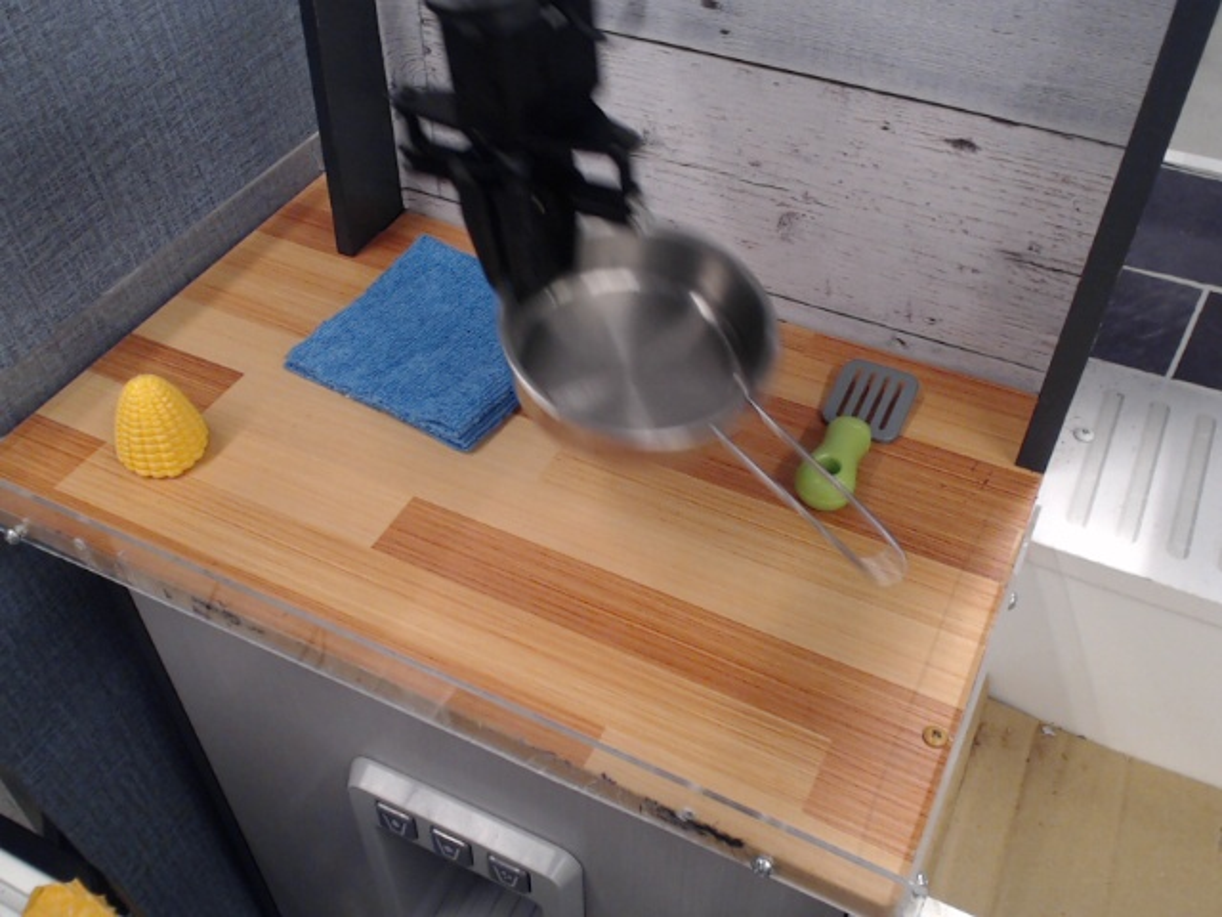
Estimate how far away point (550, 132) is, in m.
0.371
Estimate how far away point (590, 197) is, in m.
0.376
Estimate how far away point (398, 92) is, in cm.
40.8
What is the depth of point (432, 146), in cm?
41.4
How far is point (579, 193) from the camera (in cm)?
37.8
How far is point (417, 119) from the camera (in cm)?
41.2
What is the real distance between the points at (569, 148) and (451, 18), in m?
0.053
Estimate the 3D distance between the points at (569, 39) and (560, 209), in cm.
5.4
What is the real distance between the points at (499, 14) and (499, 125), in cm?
3.6
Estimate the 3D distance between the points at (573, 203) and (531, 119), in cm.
3.0
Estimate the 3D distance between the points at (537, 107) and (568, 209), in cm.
3.4
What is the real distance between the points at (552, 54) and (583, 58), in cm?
1.7
